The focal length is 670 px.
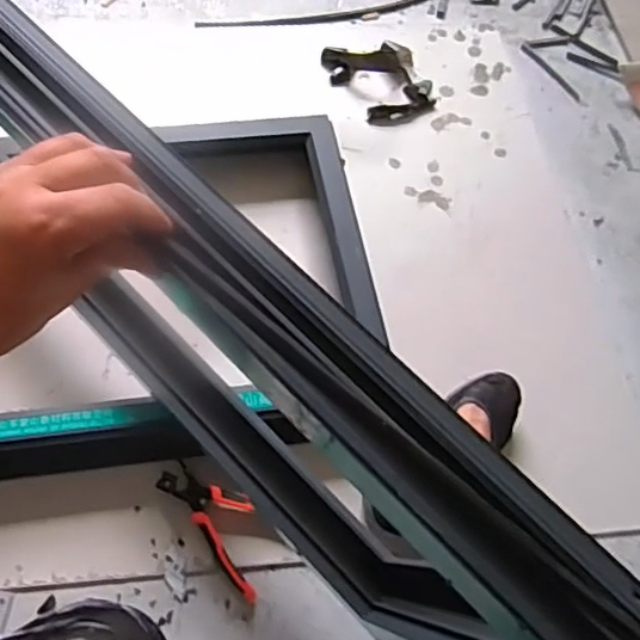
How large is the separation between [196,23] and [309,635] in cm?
94.1

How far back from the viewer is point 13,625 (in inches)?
29.35

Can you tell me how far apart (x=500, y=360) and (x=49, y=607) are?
0.651m

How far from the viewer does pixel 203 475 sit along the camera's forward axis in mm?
813

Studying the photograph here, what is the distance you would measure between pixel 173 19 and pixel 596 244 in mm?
784

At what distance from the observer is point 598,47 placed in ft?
4.179

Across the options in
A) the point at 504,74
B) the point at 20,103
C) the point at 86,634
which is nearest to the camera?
the point at 20,103

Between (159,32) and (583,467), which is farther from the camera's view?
(159,32)

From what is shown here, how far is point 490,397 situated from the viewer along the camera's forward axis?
90.2cm

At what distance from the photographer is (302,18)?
114.8cm

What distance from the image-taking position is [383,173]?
106.4 centimetres

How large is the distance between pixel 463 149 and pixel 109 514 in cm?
77.1

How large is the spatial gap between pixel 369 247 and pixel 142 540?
1.682ft

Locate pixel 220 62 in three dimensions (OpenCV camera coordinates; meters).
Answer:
(-0.171, -0.444, 1.090)

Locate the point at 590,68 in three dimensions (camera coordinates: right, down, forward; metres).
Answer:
(0.476, -0.458, 1.255)

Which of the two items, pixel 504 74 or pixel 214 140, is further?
pixel 504 74

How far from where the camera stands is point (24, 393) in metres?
0.821

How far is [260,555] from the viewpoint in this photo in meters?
0.831

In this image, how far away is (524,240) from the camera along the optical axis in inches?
42.86

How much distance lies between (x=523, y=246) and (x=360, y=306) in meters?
0.315

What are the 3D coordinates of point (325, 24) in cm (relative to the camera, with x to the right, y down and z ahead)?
(0.9, -52.6, 114.7)

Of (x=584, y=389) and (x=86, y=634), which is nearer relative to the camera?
(x=86, y=634)

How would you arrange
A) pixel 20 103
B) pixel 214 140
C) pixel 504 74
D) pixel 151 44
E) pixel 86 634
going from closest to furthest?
pixel 20 103
pixel 86 634
pixel 214 140
pixel 151 44
pixel 504 74
